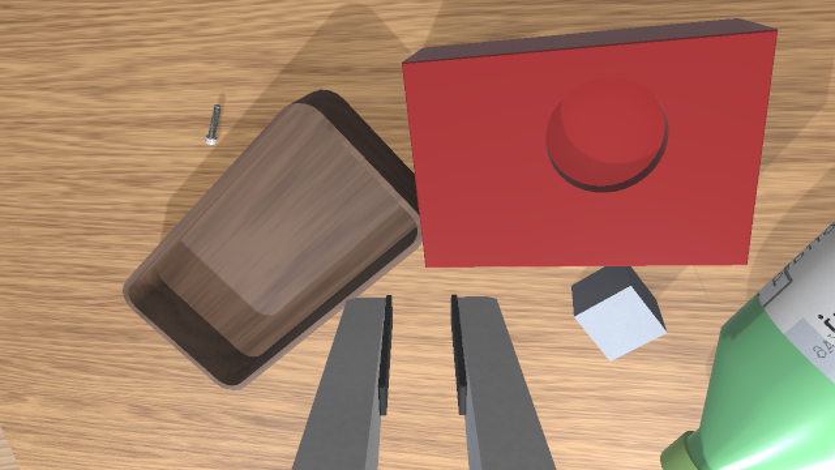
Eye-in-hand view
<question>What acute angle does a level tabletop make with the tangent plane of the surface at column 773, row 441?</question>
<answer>41°.</answer>
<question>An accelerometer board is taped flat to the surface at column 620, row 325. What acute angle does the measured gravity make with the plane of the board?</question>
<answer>90°.</answer>
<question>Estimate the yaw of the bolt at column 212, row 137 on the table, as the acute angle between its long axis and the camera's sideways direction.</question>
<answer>69°.</answer>
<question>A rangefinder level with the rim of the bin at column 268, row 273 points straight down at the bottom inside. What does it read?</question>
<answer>2.2 cm.</answer>
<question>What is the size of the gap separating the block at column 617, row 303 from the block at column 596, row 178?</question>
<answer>1.4 cm.</answer>
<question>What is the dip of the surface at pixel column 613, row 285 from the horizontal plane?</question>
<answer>90°.</answer>
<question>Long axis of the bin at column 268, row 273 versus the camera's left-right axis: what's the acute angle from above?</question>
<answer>44°.</answer>
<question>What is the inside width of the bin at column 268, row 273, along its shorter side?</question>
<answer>6.6 cm.</answer>
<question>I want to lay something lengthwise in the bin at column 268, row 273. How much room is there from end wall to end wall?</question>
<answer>12.9 cm.</answer>
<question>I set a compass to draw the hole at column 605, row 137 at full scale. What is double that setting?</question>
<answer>3.6 cm.</answer>
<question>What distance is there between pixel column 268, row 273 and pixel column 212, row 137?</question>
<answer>6.5 cm.</answer>
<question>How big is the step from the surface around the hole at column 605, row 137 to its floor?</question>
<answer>0.6 cm.</answer>
